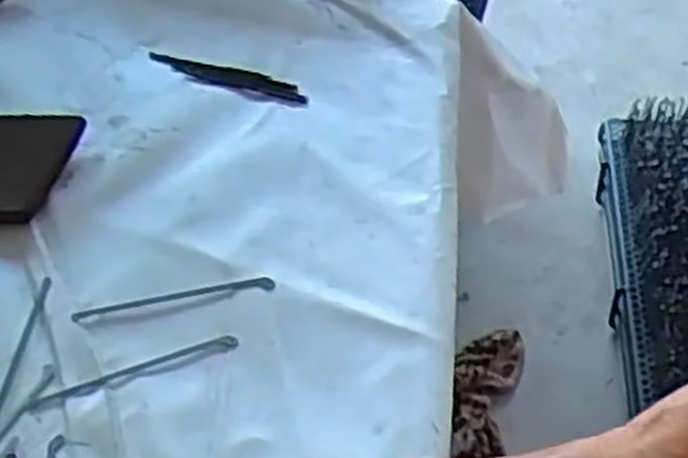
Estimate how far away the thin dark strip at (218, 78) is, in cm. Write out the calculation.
Edges: (149, 58), (307, 98)
Physical size ≈ 11.3 cm
Size in the image = √((307 - 149)² + (98 - 58)²) = 163 px
Focal length ≈ 960 px
Depth = focal length × physical size / size in the image = 960 × 11.3 / 163 = 66.6 cm
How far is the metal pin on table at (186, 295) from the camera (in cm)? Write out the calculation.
Edges: (71, 315), (275, 282)
Physical size ≈ 11.6 cm
Size in the image = √((275 - 71)² + (315 - 282)²) = 207 px
Depth = focal length × physical size / size in the image = 960 × 11.6 / 207 = 53.8 cm
